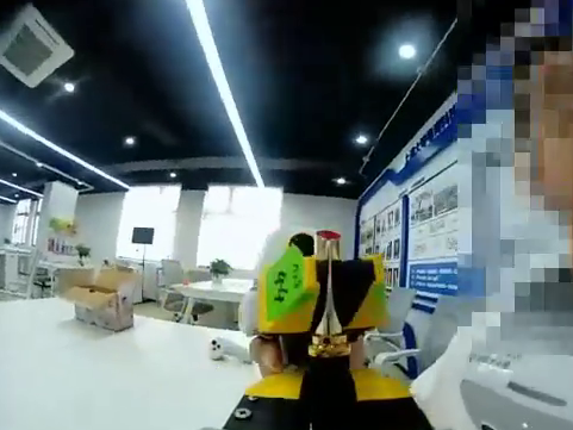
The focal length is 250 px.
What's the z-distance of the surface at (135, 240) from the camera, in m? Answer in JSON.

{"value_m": 4.57}

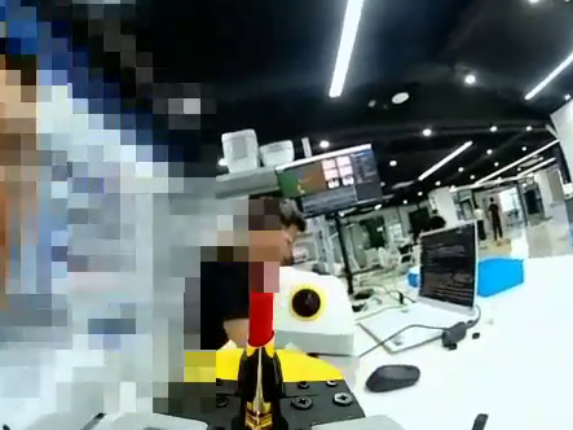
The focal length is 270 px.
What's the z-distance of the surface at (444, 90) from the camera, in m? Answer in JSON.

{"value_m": 3.23}

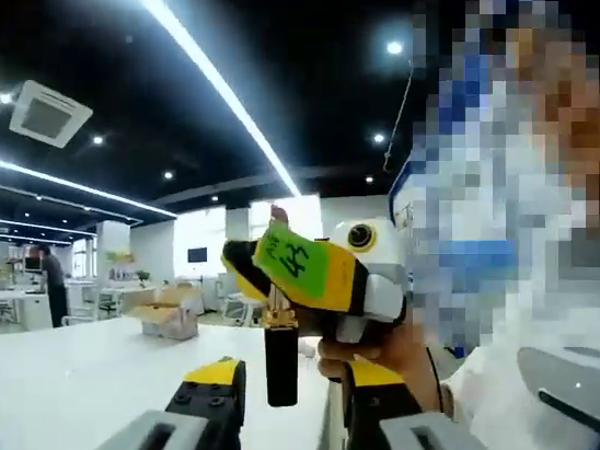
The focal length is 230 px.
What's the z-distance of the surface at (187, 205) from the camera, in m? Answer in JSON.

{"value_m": 5.40}

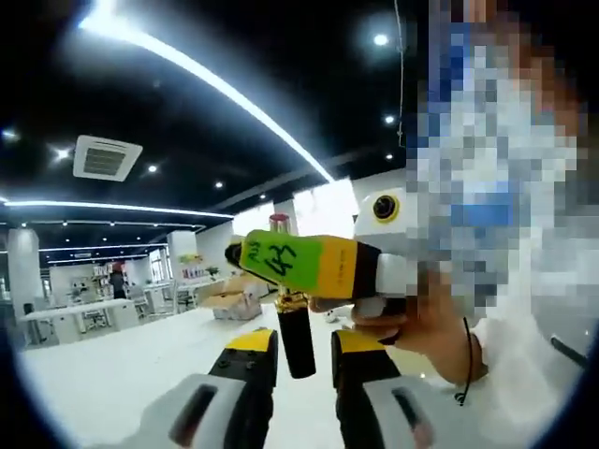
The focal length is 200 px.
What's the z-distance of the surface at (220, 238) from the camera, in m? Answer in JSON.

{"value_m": 6.06}

